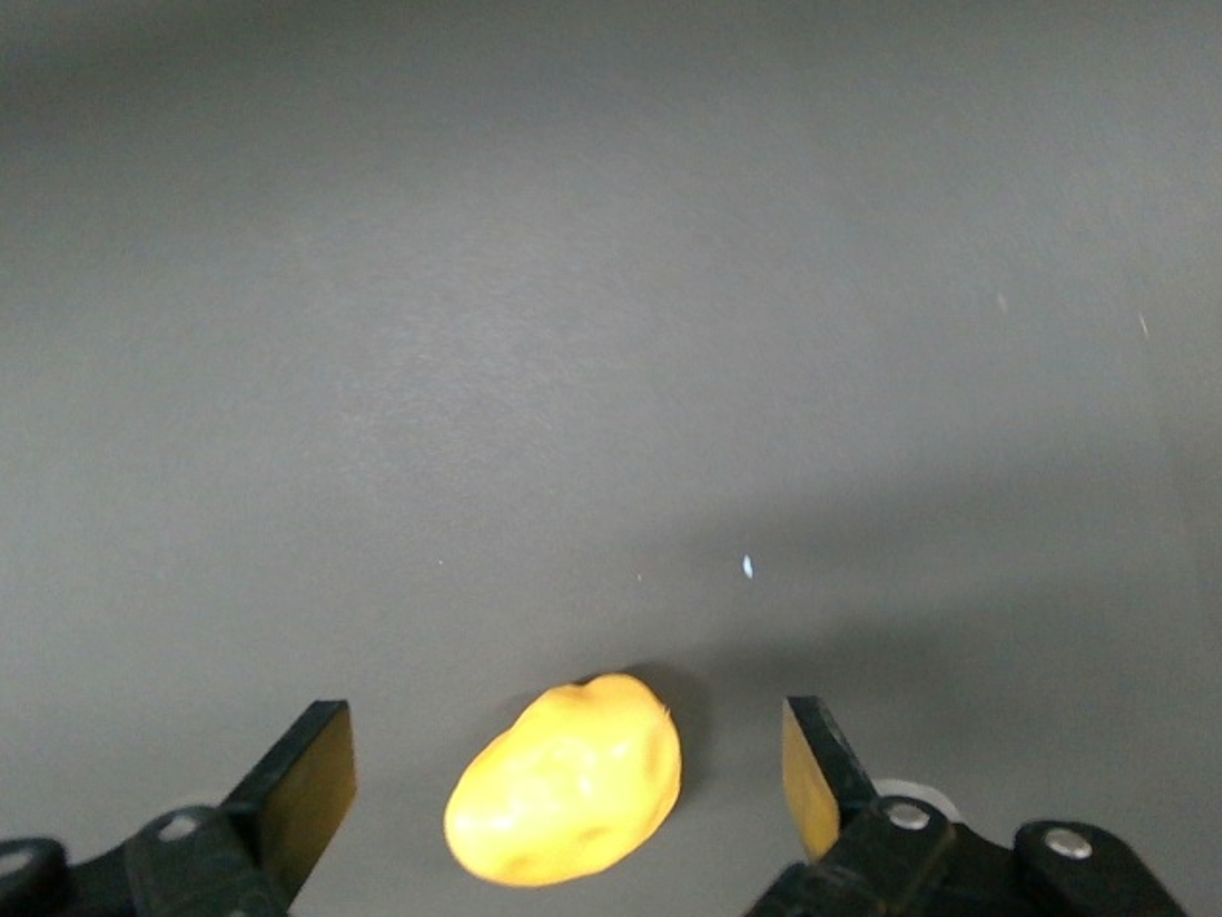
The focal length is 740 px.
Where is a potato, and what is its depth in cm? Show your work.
Pixel: (566, 784)
Endpoints: (478, 878), (661, 703)
Size in pixels = √((661 - 478)² + (878 - 703)²) = 253 px
Physical size ≈ 8.8 cm
Distance = focal length × physical size / size in pixels = 740 × 8.8 / 253 = 25.7 cm
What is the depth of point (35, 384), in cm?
32.5
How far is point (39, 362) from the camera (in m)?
0.32
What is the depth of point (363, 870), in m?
0.32
